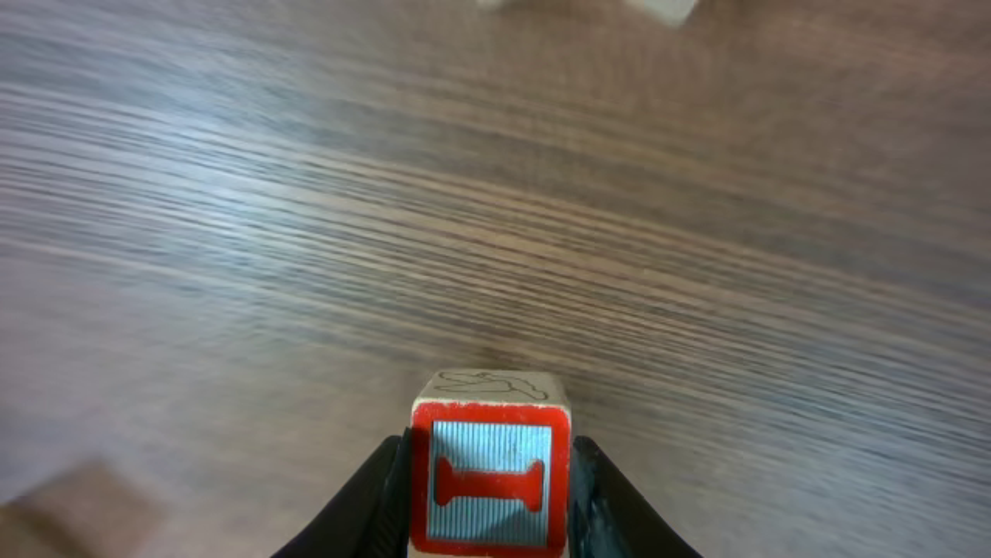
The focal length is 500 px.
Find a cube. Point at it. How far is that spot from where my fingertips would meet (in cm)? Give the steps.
Where the fingertips would meet: pixel (489, 462), depth: about 9.5 cm
Cube: pixel (490, 413), depth: about 8.7 cm
Forward = object depth - fingertip depth = 8.7 - 9.5 = -0.8 cm
Right of the fingertips: about 0.0 cm
Down from the fingertips: about -1.1 cm
Straight-line distance = sqrt(forward^2 + right^2 + down^2) = sqrt((-0.8)^2 + 0.0^2 + (-1.1)^2) = 1.4 cm
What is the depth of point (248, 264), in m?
0.14
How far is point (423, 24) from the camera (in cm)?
13.8
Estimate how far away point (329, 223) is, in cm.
13.9
